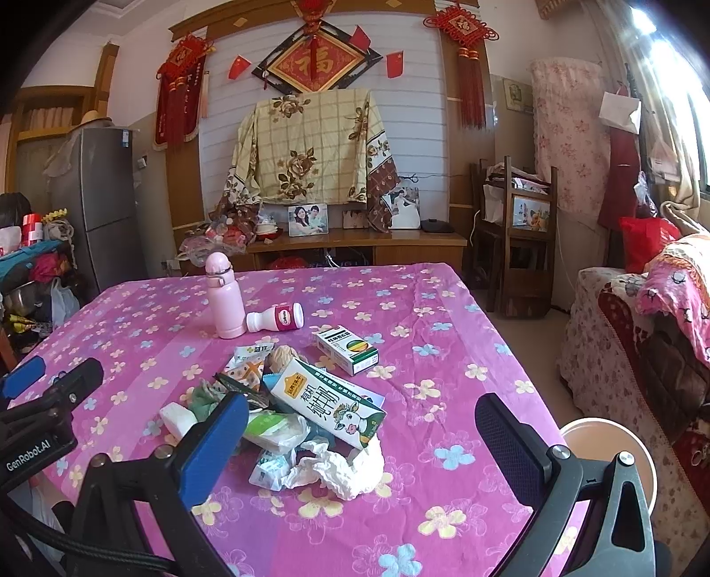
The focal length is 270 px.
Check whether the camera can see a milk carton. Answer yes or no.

yes

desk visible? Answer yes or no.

yes

